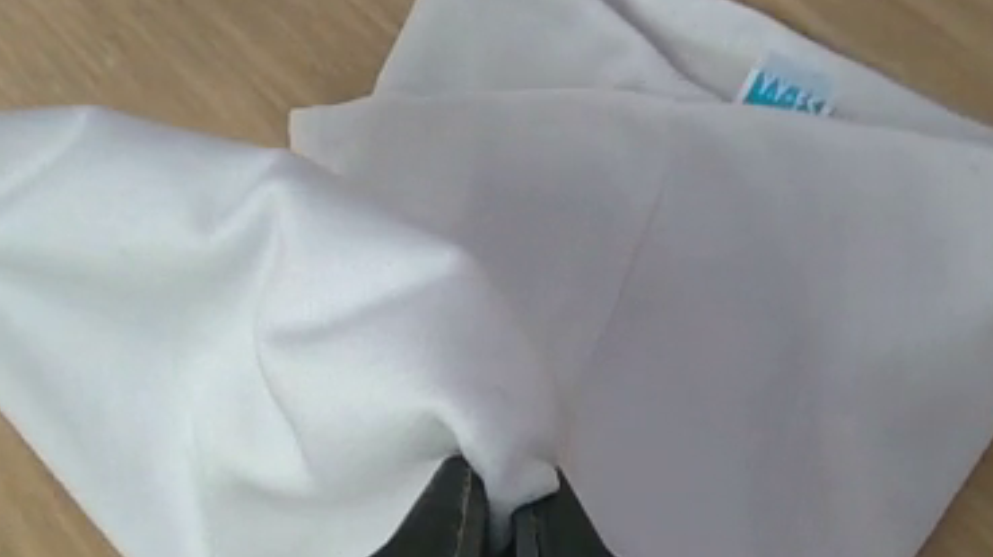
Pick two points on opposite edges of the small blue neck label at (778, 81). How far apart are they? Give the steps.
True size: about 2.1 cm
Opposite edges: (749, 77), (832, 90)
Size in pixels = sqrt((832 - 749)^2 + (90 - 77)^2) = 84 px
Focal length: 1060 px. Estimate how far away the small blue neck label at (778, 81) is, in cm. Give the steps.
Depth = focal length * true size / size in pixels = 1060 * 2.1 / 84 = 26.5 cm
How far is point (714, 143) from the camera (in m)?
0.27
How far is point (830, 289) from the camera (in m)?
0.26
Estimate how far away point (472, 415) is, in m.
0.14
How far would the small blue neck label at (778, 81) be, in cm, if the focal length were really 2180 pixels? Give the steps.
Depth = focal length * true size / size in pixels = 2180 * 2.1 / 84 = 54.5 cm
